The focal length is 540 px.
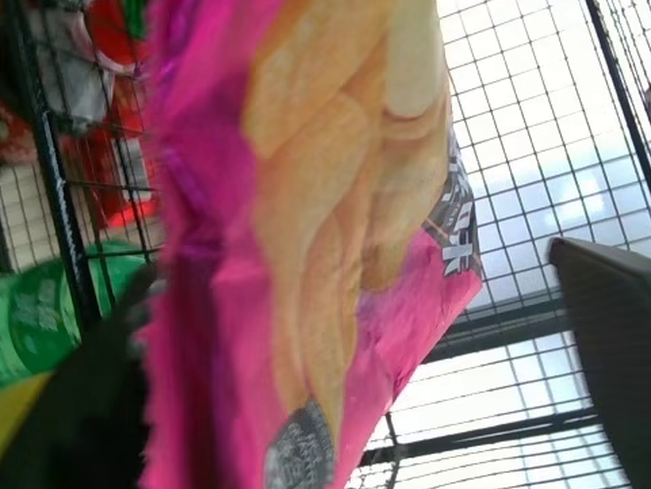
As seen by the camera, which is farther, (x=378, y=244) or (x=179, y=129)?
(x=378, y=244)

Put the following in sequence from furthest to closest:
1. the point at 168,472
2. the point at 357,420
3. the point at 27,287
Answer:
the point at 27,287
the point at 357,420
the point at 168,472

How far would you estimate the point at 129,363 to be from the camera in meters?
0.067

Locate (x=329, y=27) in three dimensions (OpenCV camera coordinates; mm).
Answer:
(1, -33, 79)

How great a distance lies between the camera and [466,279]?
0.165m

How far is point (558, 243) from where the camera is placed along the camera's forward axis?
9.8cm

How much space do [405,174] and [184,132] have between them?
2.53 inches

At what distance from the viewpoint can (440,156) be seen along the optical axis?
0.130 metres

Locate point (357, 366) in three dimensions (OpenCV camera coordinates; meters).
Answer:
(0.007, 0.025, 0.109)

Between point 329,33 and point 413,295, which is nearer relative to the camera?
point 329,33

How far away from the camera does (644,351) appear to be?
0.073m

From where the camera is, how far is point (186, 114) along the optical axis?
67 millimetres

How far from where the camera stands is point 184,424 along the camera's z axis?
0.212 ft

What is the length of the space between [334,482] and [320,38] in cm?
7.7

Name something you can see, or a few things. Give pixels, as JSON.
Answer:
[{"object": "pink bag", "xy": [317, 210]}]

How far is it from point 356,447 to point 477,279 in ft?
0.287

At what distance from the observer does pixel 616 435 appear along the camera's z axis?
8.3 centimetres
